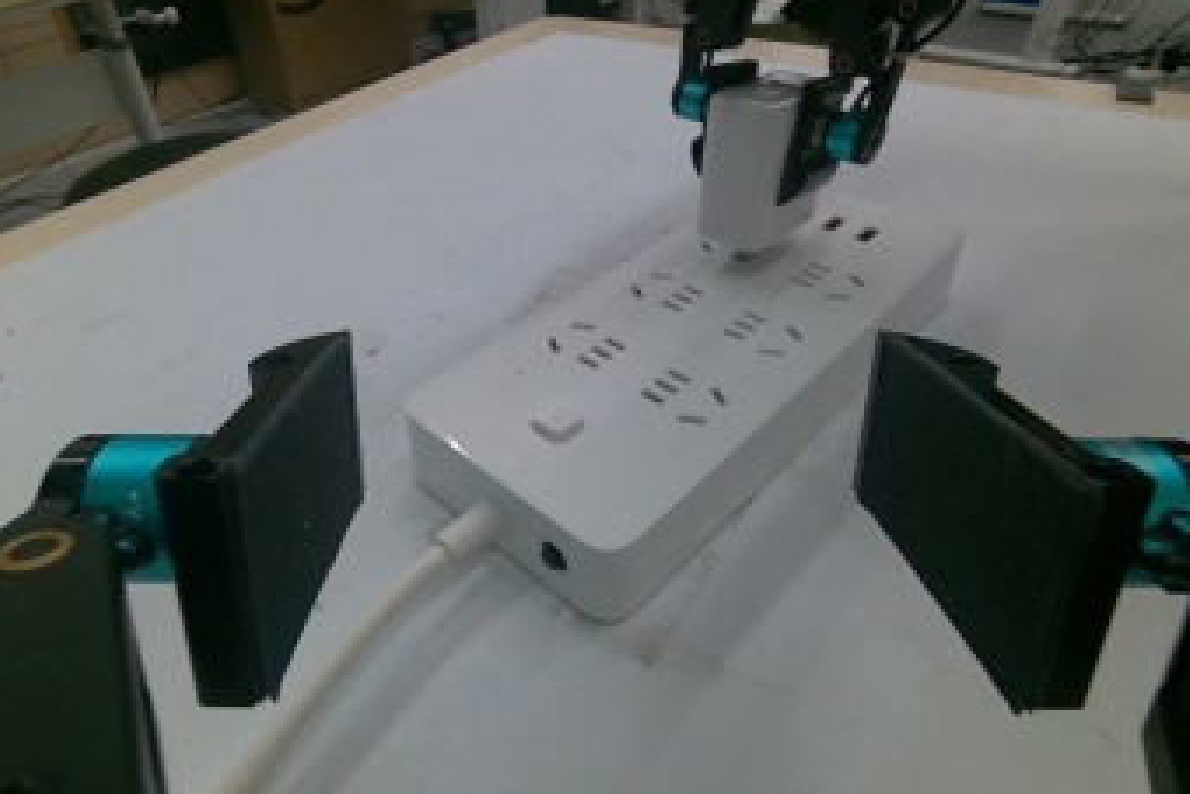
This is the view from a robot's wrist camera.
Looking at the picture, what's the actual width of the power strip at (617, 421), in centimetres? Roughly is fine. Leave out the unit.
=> 9
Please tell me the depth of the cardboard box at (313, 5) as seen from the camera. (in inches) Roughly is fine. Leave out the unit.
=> 94
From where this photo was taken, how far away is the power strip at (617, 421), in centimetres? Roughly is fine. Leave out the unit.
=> 22
